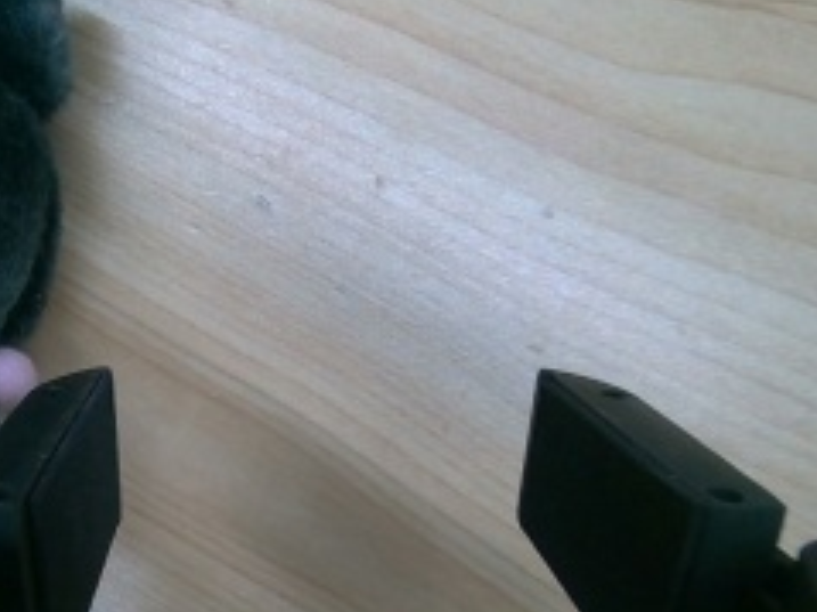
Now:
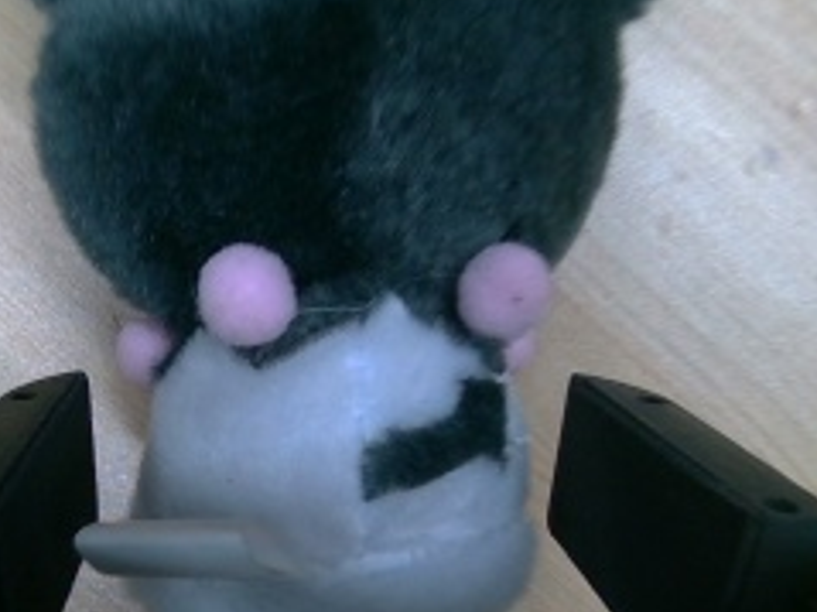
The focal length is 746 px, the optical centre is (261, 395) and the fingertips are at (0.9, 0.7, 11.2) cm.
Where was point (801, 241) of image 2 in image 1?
[309, 262]
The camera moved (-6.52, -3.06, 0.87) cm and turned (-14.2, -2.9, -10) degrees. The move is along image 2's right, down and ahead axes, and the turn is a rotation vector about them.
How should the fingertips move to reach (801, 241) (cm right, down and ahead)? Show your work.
In image 1: (309, 262)
Lens distortion: small
Corrected for the turn = (309, 262) rotated by (14.2, 2.9, 10) degrees = (394, 73)
Disparity in x = 394 - 801 = -407 px
Pixels from centre = 394 - 261 = 133 px
Depth = (focal length × move right - pixels from centre × move ahead) / disparity = (746 × (-6.52) - 133 × 0.87) / (-407) = (-4863.92 - 115.71) / (-407) = -4979.63 / (-407) = 12.2 cm
Right of the camera = (x - centre x) × depth / focal length = (801 - 261) × 12.2 / 746 = 8.8 cm
Down from the camera = (y - centre y) × depth / focal length = (241 - 395) × 12.2 / 746 = -2.5 cm
Offset = (right, down, depth) - fingertips = (8.8, -2.5, 12.2) - (0.9, 0.7, 11.2) = (7.9, -3.2, 1.0) cm
Between the fingers? no
